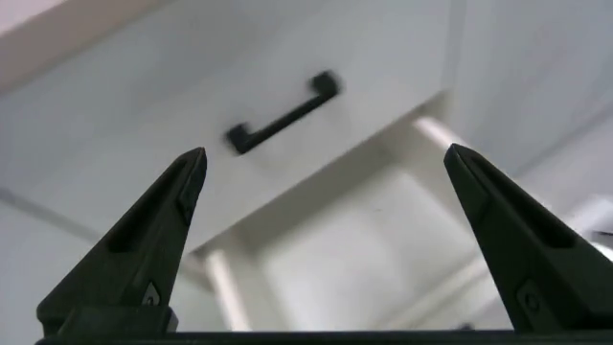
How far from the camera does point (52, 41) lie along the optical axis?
0.493 feet

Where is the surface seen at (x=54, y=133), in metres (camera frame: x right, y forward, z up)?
(-0.151, 0.190, 0.027)

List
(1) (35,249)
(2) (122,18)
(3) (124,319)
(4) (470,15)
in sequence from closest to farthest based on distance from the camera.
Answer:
(3) (124,319), (2) (122,18), (1) (35,249), (4) (470,15)

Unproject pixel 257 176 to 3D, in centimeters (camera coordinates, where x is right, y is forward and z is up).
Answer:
(-4.4, 29.7, 0.0)

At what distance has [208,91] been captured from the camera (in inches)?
8.65

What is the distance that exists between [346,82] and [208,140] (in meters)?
0.128

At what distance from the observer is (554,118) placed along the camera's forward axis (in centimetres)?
58.5

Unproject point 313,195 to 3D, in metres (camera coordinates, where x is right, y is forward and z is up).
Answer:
(0.017, 0.516, -0.029)

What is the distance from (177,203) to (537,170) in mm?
920

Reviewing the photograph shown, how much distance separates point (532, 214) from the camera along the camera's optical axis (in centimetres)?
9.4

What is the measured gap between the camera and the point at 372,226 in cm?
46.6

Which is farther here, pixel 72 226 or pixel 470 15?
pixel 470 15

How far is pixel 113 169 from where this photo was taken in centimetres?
22.3

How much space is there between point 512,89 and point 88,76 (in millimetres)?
486

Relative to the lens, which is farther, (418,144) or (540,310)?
(418,144)

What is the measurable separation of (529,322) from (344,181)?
433mm

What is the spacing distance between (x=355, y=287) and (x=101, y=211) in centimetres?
31.9

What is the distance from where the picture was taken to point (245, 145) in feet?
0.812

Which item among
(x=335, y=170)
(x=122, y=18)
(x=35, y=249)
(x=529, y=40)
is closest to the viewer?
(x=122, y=18)

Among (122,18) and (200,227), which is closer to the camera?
(122,18)

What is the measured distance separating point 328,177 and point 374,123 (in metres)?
0.214

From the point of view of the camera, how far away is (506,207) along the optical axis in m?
0.095

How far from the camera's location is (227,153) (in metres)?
0.263
